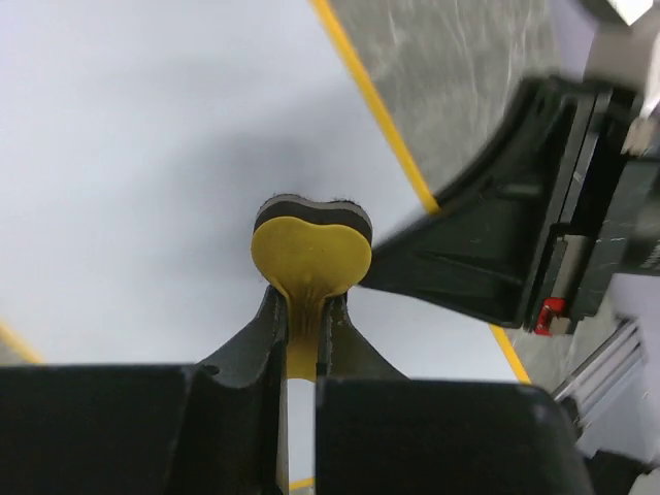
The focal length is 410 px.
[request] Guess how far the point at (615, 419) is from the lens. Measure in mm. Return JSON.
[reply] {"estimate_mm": 658}
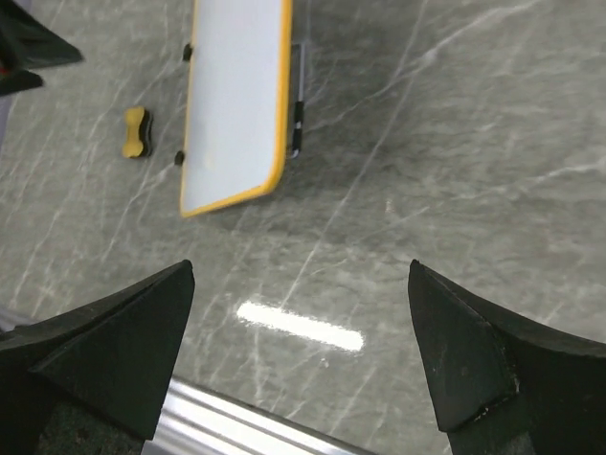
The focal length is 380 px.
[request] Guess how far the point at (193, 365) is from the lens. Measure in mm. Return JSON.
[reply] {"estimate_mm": 490}
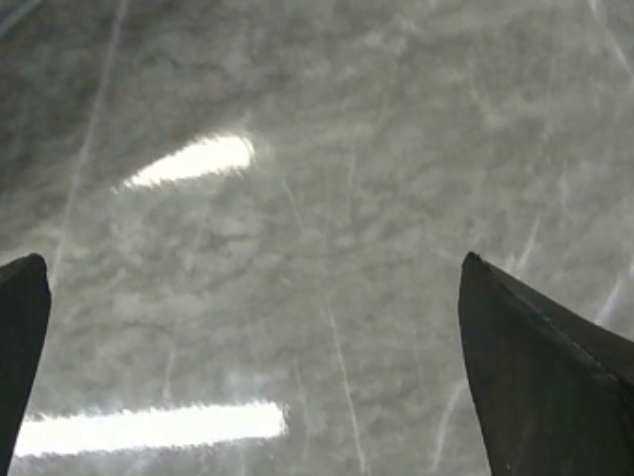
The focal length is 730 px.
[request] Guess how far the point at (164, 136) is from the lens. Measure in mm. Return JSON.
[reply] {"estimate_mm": 380}
